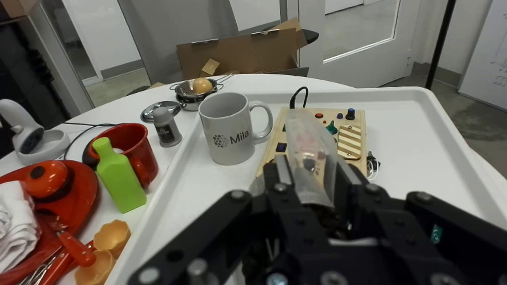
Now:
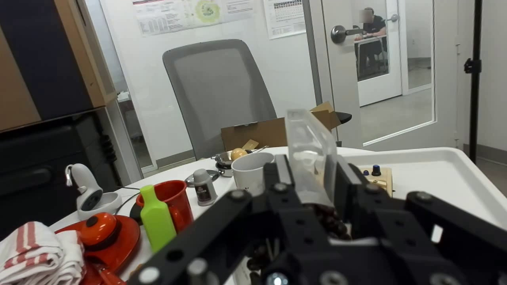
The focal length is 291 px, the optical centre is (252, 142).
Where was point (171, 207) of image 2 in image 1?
[132, 158]
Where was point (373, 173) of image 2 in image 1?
[347, 117]
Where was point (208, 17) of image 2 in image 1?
out of view
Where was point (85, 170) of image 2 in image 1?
[16, 108]
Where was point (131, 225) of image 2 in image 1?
[86, 173]
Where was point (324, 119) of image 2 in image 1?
[290, 39]
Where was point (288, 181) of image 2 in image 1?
on the gripper
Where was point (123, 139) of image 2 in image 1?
[57, 51]
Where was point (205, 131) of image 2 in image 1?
[158, 48]
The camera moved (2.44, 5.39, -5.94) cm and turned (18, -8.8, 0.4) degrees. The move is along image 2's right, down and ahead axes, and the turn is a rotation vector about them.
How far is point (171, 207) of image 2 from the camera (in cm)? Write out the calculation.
In image 1: (132, 158)
Lens distortion: small
Corrected for the turn = (132, 158) rotated by (-18, 8.8, -0.4) degrees = (176, 252)
Parallax in y = 252 − 207 = 45 px
Pixels from centre = 252 − 142 = 110 px
Depth = (focal length × move down − pixels from centre × move ahead) ÷ parallax = (291 × 5.39 − 110 × (-5.94)) ÷ 45 = (1568.49 − (-653.4)) ÷ 45 = 2221.89 ÷ 45 = 49.4 cm
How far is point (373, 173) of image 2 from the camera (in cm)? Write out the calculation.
In image 1: (347, 117)
Lens distortion: small
Corrected for the turn = (347, 117) rotated by (-18, 8.8, -0.4) degrees = (403, 210)
Parallax in y = 210 − 173 = 37 px
Pixels from centre = 210 − 142 = 68 px
Depth = (focal length × move down − pixels from centre × move ahead) ÷ parallax = (291 × 5.39 − 68 × (-5.94)) ÷ 37 = (1568.49 − (-403.92)) ÷ 37 = 1972.41 ÷ 37 = 53.3 cm
